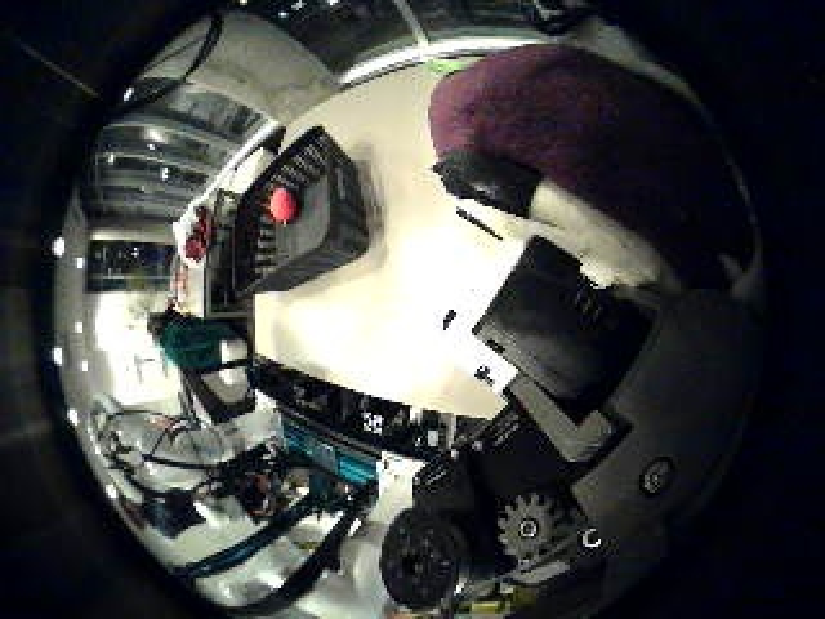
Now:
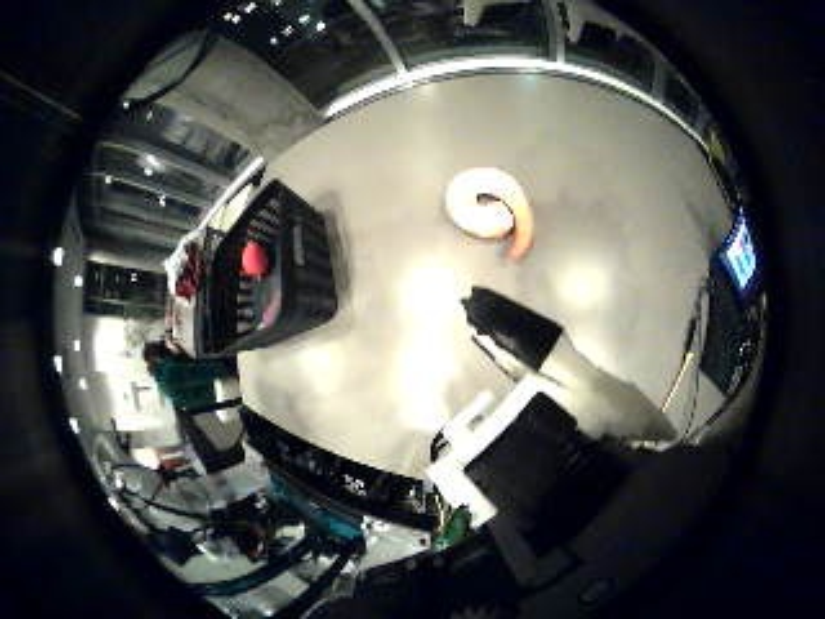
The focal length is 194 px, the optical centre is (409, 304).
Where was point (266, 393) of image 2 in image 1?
[285, 336]
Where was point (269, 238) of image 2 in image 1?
[297, 185]
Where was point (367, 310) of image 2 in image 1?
[399, 247]
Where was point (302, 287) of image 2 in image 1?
[344, 219]
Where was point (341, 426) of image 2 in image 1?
[364, 361]
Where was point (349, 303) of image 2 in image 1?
[381, 241]
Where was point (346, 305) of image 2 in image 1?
[378, 243]
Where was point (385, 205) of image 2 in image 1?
[418, 156]
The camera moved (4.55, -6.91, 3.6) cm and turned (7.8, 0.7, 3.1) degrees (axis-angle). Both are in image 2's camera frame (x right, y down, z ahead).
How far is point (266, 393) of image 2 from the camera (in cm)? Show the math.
Same point in image 1: (285, 336)
Lens distortion: too large to triangulate
Depth by eye ≈ 44.1 cm
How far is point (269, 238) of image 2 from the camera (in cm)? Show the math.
Same point in image 1: (297, 185)
Lens distortion: too large to triangulate
Depth by eye ≈ 43.5 cm
